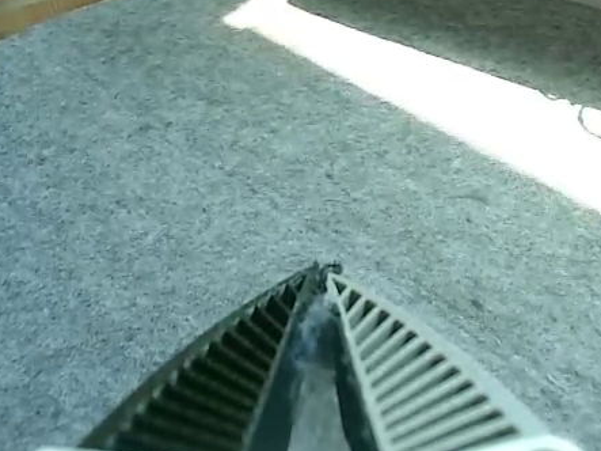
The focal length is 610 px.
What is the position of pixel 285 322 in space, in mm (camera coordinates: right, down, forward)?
(-3, 19, 123)

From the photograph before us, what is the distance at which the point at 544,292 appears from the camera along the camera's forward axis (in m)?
0.242

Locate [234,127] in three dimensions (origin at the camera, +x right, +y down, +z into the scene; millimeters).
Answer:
(-34, -50, 315)

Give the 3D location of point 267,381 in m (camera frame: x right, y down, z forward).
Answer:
(-0.005, 0.026, 0.104)

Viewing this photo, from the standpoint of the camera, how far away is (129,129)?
31.2 cm

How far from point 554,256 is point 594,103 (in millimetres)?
122

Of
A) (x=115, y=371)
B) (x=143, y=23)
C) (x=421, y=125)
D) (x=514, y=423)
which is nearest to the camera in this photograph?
(x=514, y=423)

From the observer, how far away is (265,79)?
0.345m

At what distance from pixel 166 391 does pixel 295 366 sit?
2.5 centimetres

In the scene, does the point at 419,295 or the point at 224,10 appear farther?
the point at 224,10

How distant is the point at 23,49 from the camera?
365 mm

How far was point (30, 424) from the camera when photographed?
0.208 meters

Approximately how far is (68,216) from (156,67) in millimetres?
119

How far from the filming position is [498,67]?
35.5 centimetres

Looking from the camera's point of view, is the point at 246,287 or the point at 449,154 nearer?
the point at 246,287

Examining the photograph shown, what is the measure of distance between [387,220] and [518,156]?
0.271 ft

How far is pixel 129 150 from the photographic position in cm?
30.2

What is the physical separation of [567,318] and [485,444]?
167mm

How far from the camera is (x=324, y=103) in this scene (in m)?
0.330

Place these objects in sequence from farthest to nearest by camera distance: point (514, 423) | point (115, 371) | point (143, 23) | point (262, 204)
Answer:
point (143, 23) > point (262, 204) > point (115, 371) > point (514, 423)

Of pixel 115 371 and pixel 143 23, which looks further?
pixel 143 23

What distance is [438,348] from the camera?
0.351ft

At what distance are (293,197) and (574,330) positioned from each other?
0.428 ft
